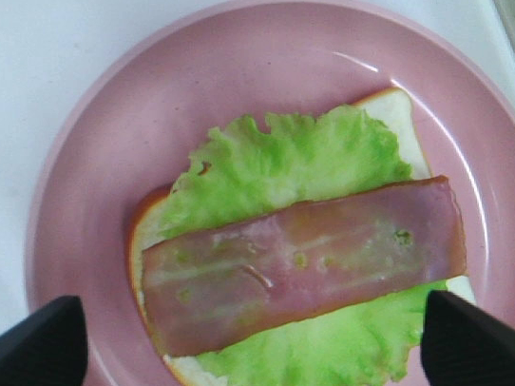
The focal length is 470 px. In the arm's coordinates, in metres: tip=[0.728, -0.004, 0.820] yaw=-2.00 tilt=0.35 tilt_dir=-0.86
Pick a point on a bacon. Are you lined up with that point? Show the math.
Bacon: at (303, 261)
Spot straight below the gripper: (229, 283)
Offset right in the picture: about 0.025 m
Offset up in the picture: about 0.009 m
Picture right, in the arm's axes = (cos(yaw), sin(yaw)) = (cos(-2.00), sin(-2.00)) = (-0.416, -0.909)
Picture up, in the arm's axes = (-sin(yaw), cos(yaw)) = (0.909, -0.416)
Move = offset right * picture right + offset up * picture up = 0.025 * (-0.416, -0.909) + 0.009 * (0.909, -0.416) = (-0.002, -0.026) m
New position = tip + move = (0.728, -0.004) + (-0.002, -0.026) = (0.726, -0.030) m
Distance to move = sqrt((-0.002)^2 + (-0.026)^2) = 0.026 m
Lined up (within 0.02 m)? 0.026 >= 0.02, so no
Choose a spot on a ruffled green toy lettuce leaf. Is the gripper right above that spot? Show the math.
Ruffled green toy lettuce leaf: at (248, 172)
Spot straight below the gripper: (229, 283)
Offset right in the picture: about 0.008 m
Offset up in the picture: about 0.041 m
Picture right, in the arm's axes = (cos(yaw), sin(yaw)) = (cos(-2.00), sin(-2.00)) = (-0.416, -0.909)
Picture up, in the arm's axes = (-sin(yaw), cos(yaw)) = (0.909, -0.416)
Move = offset right * picture right + offset up * picture up = 0.008 * (-0.416, -0.909) + 0.041 * (0.909, -0.416) = (0.034, -0.024) m
New position = tip + move = (0.728, -0.004) + (0.034, -0.024) = (0.762, -0.028) m
Distance to move = sqrt(0.034^2 + (-0.024)^2) = 0.042 m
Lined up (within 0.02 m)? 0.042 >= 0.02, so no
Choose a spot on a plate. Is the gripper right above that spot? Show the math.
Plate: at (252, 55)
Spot straight below the gripper: (229, 283)
Offset right in the picture: about 0.011 m
Offset up in the picture: about 0.089 m
Picture right, in the arm's axes = (cos(yaw), sin(yaw)) = (cos(-2.00), sin(-2.00)) = (-0.416, -0.909)
Picture up, in the arm's axes = (-sin(yaw), cos(yaw)) = (0.909, -0.416)
Move = offset right * picture right + offset up * picture up = 0.011 * (-0.416, -0.909) + 0.089 * (0.909, -0.416) = (0.076, -0.047) m
New position = tip + move = (0.728, -0.004) + (0.076, -0.047) = (0.804, -0.051) m
Distance to move = sqrt(0.076^2 + (-0.047)^2) = 0.089 m
Lined up (within 0.02 m)? 0.089 >= 0.02, so no
